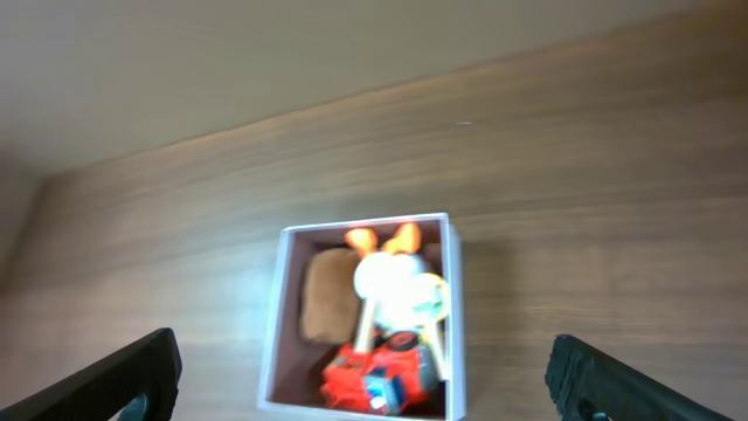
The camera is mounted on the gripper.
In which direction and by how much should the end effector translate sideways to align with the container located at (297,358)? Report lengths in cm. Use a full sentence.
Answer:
The lateral offset of the container located at (297,358) from the gripper fingertips is 8.5 cm to the left.
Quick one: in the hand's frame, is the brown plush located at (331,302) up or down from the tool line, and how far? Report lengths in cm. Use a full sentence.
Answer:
The gripper's vertical error to the brown plush located at (331,302), expressed in its own frame, is 18.4 cm down.
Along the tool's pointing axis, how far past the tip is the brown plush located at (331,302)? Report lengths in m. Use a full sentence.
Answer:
The remaining forward travel before the fingers are even with the brown plush located at (331,302) is 0.251 m.
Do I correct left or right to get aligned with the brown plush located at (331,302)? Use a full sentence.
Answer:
The brown plush located at (331,302) lies to the gripper's left.
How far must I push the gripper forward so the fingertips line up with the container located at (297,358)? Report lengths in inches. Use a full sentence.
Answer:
For the fingertips to be even with the container located at (297,358), the arm must advance 9.7 in.
